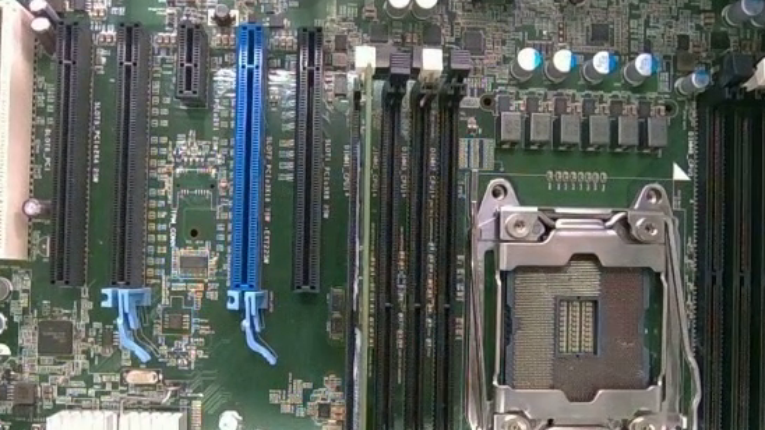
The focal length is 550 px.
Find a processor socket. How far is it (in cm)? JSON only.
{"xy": [581, 325], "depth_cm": 19.4}
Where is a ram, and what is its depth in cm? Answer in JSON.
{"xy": [355, 254], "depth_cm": 19.2}
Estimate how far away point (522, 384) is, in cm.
19.3
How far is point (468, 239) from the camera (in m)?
0.195
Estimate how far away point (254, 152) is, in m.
0.189
